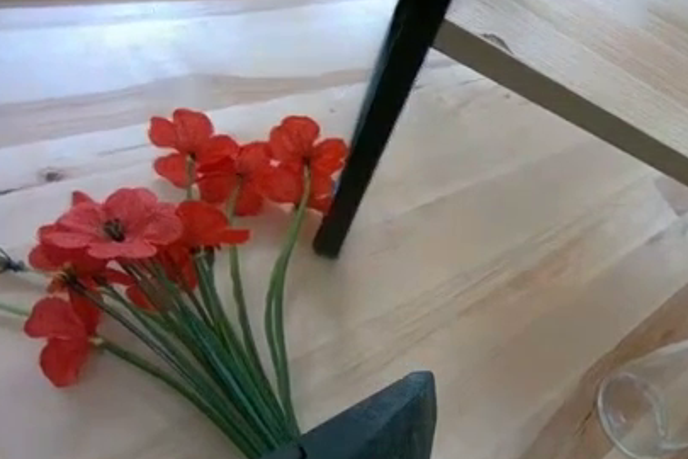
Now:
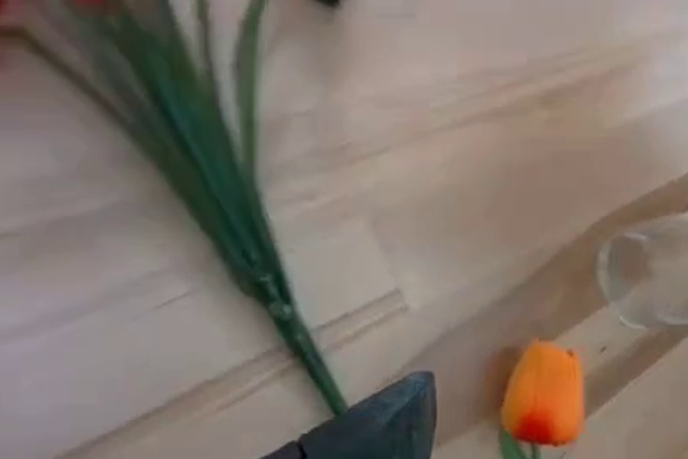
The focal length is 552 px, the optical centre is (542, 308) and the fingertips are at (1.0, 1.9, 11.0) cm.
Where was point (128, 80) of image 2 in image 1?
[187, 358]
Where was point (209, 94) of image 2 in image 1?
[249, 351]
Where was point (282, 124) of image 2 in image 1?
[306, 360]
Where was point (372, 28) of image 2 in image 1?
[367, 264]
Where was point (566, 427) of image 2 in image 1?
out of view
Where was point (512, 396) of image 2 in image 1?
out of view
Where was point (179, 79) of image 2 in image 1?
[225, 345]
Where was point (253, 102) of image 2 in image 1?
[282, 348]
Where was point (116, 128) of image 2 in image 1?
[181, 400]
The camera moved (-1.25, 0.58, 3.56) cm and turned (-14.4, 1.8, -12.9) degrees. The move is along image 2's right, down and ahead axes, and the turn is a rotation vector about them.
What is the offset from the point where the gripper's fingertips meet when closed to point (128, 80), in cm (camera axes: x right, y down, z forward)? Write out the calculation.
In image 1: (187, 358)
Lens distortion: small
Corrected for the turn = (187, 358) rotated by (14.4, -1.8, 12.9) degrees = (165, 132)
Parallax in y = 132 - 80 = 52 px
Pixels from centre = 132 - 308 = -176 px
Depth = (focal length * move down - pixels from centre * move ahead) / parallax = (552 * 0.58 - (-176) * 3.56) / 52 = (320.16 - (-626.56)) / 52 = 946.72 / 52 = 18.2 cm
Right of the camera ~ -13.9 cm
Down from the camera ~ -7.6 cm
From the fingertips = (right, down, depth) - fingertips = (-13.9, -7.6, 18.2) - (1.0, 1.9, 11.0) = (-14.9, -9.5, 7.2) cm
Is that point where the fingertips would close? no
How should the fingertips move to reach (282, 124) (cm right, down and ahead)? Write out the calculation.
In image 1: (306, 360)
Lens distortion: small
Corrected for the turn = (306, 360) rotated by (14.4, -1.8, 12.9) degrees = (290, 163)
Parallax in y = 163 - 124 = 39 px
Pixels from centre = 163 - 308 = -145 px
Depth = (focal length * move down - pixels from centre * move ahead) / parallax = (552 * 0.58 - (-145) * 3.56) / 39 = (320.16 - (-516.2)) / 39 = 836.36 / 39 = 21.4 cm
Right of the camera = (x - centre x) * depth / focal length = (282 - 542) * 21.4 / 552 = -10.1 cm
Down from the camera = (y - centre y) * depth / focal length = (124 - 308) * 21.4 / 552 = -7.1 cm
From the fingertips = (right, down, depth) - fingertips = (-10.1, -7.1, 21.4) - (1.0, 1.9, 11.0) = (-11.1, -9.0, 10.4) cm
Is that point where the fingertips would close? no
